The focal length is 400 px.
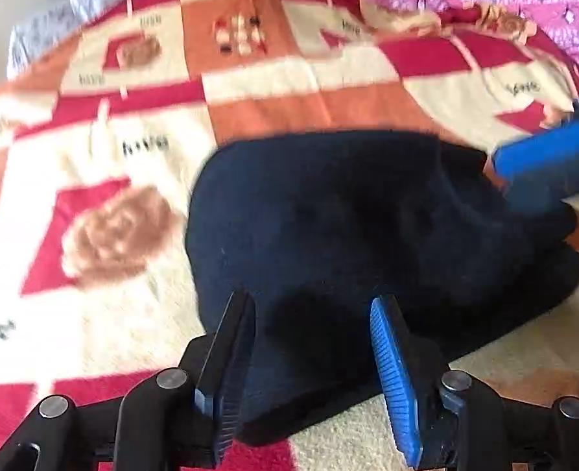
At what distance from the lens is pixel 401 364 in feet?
0.269

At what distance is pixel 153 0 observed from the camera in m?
0.865

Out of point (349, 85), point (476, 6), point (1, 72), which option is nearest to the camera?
point (349, 85)

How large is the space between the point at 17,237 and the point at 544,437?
428 mm

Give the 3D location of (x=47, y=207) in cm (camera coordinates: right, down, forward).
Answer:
(-25.3, -2.6, 36.3)

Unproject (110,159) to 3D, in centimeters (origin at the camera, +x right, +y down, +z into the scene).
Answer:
(-19.6, -8.0, 40.0)

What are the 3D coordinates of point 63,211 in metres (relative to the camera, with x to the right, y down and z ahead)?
(-0.229, -0.021, 0.357)

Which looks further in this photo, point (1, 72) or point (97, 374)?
point (1, 72)

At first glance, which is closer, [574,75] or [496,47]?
[496,47]

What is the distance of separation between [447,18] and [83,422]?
129.6 centimetres

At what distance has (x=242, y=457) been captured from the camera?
167 millimetres

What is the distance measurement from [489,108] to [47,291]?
1.783 ft

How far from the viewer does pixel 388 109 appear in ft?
1.502

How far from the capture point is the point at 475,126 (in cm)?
43.6

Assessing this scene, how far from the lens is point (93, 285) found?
279 millimetres

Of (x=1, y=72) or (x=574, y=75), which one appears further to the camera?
(x=1, y=72)

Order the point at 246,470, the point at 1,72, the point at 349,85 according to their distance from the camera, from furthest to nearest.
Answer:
1. the point at 1,72
2. the point at 349,85
3. the point at 246,470

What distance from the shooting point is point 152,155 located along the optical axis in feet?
1.324

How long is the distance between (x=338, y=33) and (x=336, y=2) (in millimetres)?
119

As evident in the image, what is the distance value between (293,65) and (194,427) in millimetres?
501

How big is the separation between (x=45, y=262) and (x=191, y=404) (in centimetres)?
30.5

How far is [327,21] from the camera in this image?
0.917 m

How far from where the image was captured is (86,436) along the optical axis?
0.064 m
